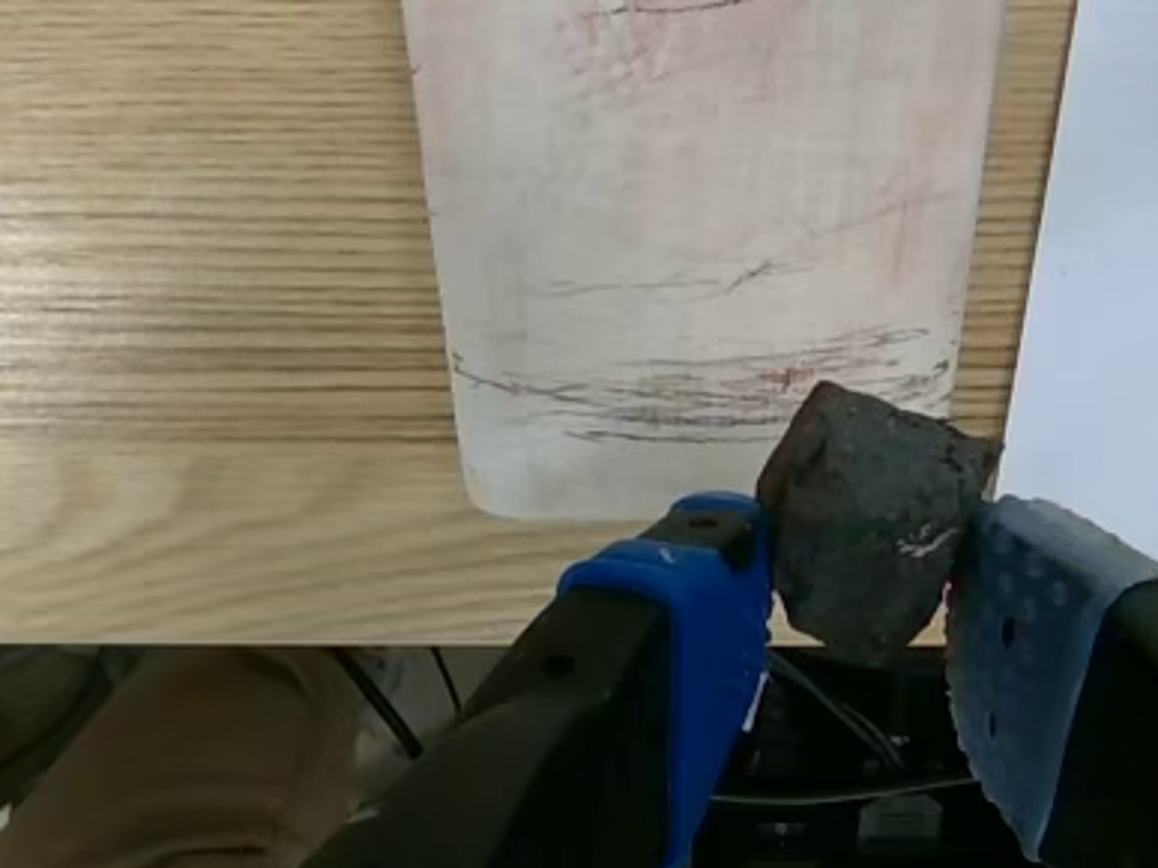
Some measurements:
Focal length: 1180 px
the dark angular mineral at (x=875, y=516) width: 2.3 cm
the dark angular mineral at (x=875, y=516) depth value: 12.4 cm
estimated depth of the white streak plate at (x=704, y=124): 12.5 cm
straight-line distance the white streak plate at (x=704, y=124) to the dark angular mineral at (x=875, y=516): 4.5 cm
